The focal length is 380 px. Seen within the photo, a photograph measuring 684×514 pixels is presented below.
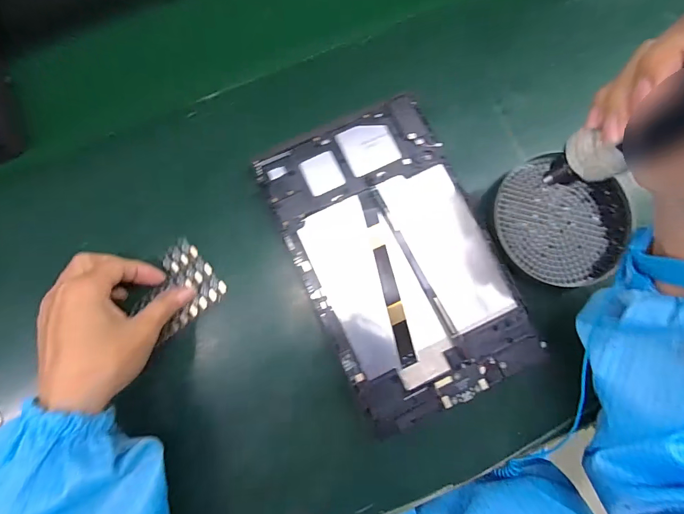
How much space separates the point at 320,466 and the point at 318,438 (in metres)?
0.021

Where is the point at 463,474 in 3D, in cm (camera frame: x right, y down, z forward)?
(10.0, 18.0, 31.3)

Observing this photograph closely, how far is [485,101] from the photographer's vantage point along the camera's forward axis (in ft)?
1.164

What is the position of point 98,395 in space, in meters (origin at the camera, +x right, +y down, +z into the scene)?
(-0.153, 0.087, 0.237)

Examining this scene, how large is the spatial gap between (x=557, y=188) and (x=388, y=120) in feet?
0.524

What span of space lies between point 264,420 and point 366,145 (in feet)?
0.798

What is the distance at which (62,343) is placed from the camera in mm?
236

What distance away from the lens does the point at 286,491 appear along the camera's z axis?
0.991ft

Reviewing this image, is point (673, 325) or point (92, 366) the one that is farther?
point (92, 366)

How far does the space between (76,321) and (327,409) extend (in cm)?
19.9

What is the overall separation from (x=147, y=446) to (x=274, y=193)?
0.201 metres

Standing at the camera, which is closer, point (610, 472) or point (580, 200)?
point (610, 472)

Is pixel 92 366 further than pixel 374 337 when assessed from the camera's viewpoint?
No

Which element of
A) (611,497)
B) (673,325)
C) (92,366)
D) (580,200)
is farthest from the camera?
(580,200)

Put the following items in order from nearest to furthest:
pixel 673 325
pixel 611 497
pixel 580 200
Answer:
pixel 673 325 < pixel 611 497 < pixel 580 200

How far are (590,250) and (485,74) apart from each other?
0.614 ft

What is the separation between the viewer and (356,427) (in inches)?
12.95

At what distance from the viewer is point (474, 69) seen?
36.0 centimetres

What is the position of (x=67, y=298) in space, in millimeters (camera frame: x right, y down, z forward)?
(-178, 27, 245)

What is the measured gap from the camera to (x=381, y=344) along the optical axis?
0.294 metres

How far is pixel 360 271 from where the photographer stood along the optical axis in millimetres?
305

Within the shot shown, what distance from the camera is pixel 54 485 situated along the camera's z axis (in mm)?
209

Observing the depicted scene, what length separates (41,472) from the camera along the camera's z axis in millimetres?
210
